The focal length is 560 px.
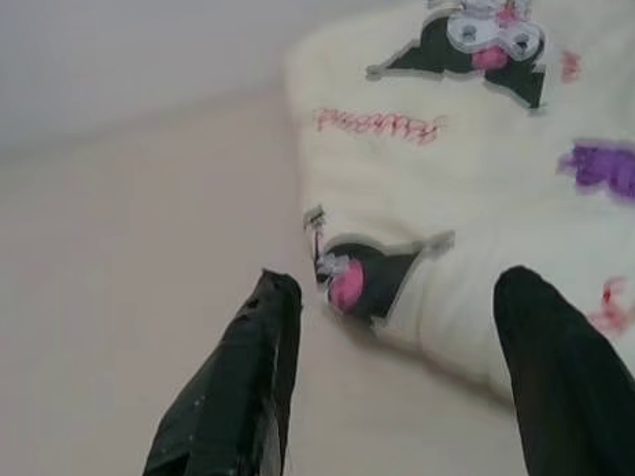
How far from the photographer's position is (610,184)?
44.7 cm

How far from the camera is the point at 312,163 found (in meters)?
0.57

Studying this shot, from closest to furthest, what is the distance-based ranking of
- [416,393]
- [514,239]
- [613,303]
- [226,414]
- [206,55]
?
[226,414] → [613,303] → [514,239] → [416,393] → [206,55]

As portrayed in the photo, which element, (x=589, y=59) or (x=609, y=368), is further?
(x=589, y=59)

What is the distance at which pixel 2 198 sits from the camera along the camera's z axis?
80.9cm

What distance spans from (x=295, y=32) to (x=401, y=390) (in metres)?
0.59

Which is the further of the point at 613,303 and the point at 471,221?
the point at 471,221

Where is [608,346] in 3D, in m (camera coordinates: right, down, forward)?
(0.041, 0.015, 0.076)

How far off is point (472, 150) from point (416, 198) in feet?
0.29

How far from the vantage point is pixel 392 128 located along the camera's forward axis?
0.59 meters

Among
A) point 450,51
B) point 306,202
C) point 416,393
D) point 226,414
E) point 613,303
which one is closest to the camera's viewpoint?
point 226,414

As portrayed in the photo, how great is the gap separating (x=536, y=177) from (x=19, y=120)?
77.2 cm

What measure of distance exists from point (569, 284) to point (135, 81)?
728 millimetres

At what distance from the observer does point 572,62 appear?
24.28 inches

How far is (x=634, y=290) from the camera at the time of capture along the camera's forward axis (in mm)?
301

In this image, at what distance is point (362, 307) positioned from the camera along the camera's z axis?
1.374 feet

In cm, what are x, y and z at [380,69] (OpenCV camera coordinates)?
(7.5, -20.1, 66.5)

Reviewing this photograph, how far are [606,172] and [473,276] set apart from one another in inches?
7.73

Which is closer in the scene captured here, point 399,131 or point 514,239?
point 514,239

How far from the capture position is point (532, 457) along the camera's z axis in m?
0.08

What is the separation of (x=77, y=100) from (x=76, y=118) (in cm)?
3.0

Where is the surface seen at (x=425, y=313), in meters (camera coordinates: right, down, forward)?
(0.073, 0.050, 0.374)

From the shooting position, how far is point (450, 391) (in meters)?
0.41
